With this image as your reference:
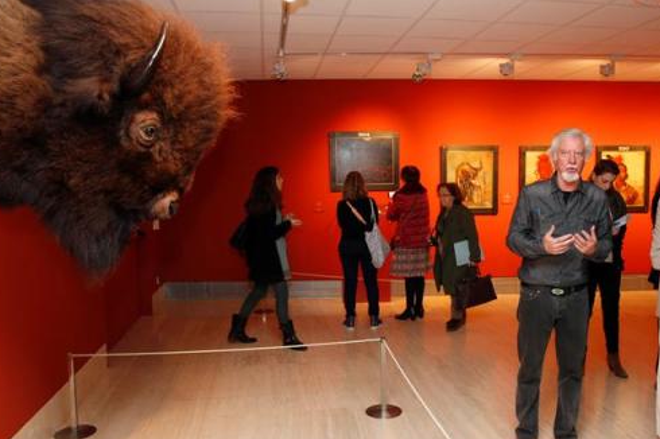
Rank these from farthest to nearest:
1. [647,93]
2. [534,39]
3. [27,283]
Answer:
[647,93], [534,39], [27,283]

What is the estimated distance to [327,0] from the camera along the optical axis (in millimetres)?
5065

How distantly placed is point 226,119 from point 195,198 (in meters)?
8.37

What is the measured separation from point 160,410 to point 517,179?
6876 millimetres

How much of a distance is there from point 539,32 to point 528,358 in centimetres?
420

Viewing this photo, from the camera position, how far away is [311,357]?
599cm

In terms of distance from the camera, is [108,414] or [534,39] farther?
[534,39]

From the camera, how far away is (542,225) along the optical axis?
11.3 feet

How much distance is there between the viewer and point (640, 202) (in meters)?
9.27

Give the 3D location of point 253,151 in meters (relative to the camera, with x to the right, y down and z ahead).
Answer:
(-1.25, -1.13, 9.18)

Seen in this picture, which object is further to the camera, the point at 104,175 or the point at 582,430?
the point at 582,430

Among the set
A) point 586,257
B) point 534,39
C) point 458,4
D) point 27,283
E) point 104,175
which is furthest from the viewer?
point 534,39

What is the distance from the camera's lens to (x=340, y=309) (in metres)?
8.40

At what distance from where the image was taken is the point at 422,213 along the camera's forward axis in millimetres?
7368

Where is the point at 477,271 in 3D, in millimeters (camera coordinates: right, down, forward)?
(1910, 670, 6956)

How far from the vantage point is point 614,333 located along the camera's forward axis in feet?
16.5

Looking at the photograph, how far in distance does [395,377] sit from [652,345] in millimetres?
3137

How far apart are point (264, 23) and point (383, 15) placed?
127cm

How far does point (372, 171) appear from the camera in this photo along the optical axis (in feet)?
29.8

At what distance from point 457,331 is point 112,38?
6525 mm

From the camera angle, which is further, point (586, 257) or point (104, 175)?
point (586, 257)

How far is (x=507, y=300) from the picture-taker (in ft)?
28.6

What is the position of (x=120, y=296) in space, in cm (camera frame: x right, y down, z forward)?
(-250, 93, 676)
